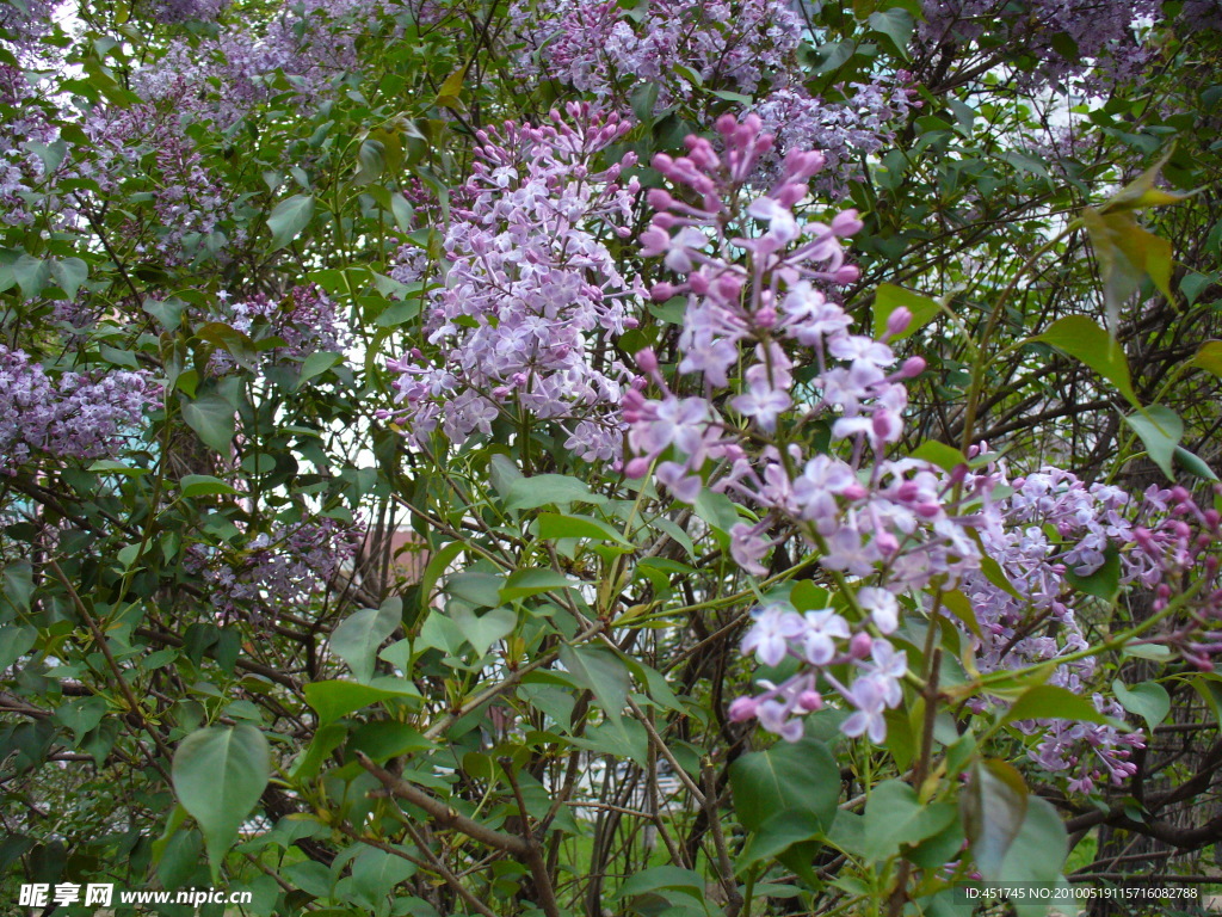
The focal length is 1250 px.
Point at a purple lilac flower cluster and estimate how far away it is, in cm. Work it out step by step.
Position in the image: (770, 413)
Edge pixels: (716, 124), (877, 736)
Size in the image = sqrt((877 - 716)^2 + (736 - 124)^2) = 633 px
Actual size: about 17.5 cm
Distance = focal length * actual size / size in the image = 1250 * 17.5 / 633 = 34.6 cm
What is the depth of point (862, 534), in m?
0.340
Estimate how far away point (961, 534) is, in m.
0.342
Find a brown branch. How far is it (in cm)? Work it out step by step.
Position in the image: (445, 812)
Edge pixels: (357, 759), (525, 856)
Size in the image = sqrt((525 - 357)^2 + (856 - 759)^2) = 194 px
Actual size: about 7.0 cm
Distance = focal length * actual size / size in the image = 1250 * 7.0 / 194 = 45.1 cm
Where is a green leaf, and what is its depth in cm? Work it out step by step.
Position in the image: (785, 795)
Edge pixels: (784, 863), (788, 743)
Size in the image = sqrt((788 - 784)^2 + (863 - 743)^2) = 120 px
Actual size: about 4.1 cm
Distance = focal length * actual size / size in the image = 1250 * 4.1 / 120 = 42.7 cm
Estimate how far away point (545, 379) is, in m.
0.532
